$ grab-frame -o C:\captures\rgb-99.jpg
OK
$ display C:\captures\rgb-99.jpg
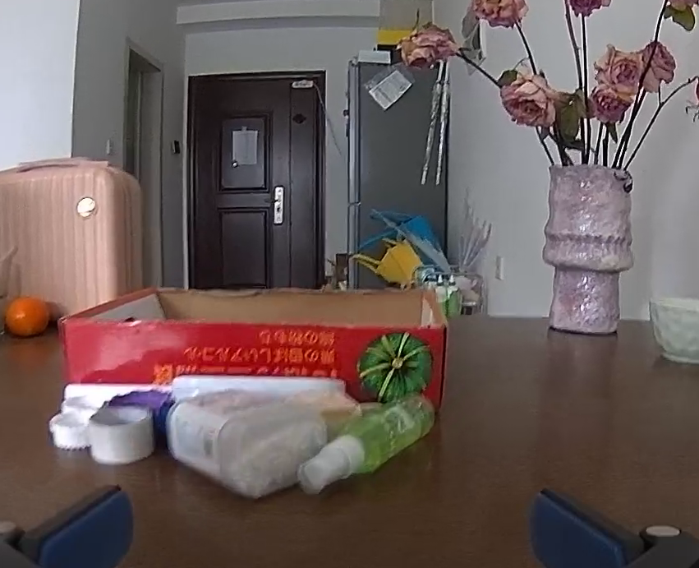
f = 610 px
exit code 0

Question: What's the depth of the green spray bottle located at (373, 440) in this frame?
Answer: 347 millimeters

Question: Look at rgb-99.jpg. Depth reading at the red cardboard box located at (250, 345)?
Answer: 467 millimeters

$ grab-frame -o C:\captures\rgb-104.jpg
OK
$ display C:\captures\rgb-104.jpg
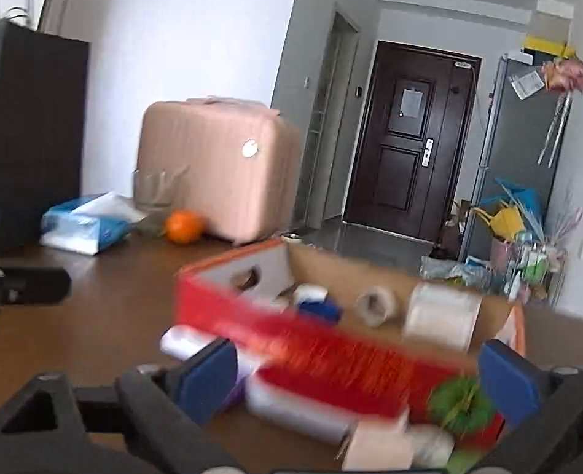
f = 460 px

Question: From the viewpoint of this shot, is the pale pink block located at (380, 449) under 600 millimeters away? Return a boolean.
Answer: True

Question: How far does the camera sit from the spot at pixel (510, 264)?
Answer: 2183 millimeters

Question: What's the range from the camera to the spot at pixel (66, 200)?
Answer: 698 millimeters

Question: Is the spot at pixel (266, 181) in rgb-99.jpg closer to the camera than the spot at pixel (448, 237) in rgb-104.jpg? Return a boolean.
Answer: False

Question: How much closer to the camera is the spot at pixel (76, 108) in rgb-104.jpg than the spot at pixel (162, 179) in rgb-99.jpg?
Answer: 3723 millimeters

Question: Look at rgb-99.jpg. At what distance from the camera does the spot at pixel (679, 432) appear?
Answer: 408 millimeters

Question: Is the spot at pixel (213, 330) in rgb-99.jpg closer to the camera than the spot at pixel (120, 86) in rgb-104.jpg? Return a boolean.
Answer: True

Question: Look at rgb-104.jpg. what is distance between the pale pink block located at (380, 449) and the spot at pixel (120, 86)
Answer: 3692 millimeters

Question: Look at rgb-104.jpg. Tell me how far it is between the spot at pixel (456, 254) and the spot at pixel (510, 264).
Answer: 1708 millimeters

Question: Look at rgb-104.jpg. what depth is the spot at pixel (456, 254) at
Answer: 3862 millimeters

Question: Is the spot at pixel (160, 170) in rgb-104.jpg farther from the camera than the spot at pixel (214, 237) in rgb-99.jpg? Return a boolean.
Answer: False

